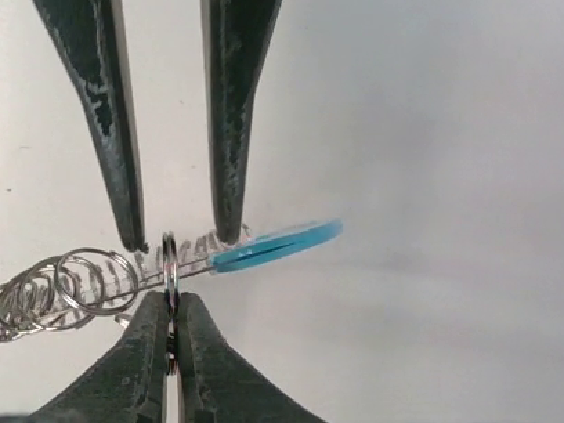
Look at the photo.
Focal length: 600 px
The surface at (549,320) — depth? 39.2 cm
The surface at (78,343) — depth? 32.3 cm
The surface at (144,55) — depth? 33.2 cm
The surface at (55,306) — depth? 31.9 cm
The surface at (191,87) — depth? 33.8 cm
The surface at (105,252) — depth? 32.6 cm
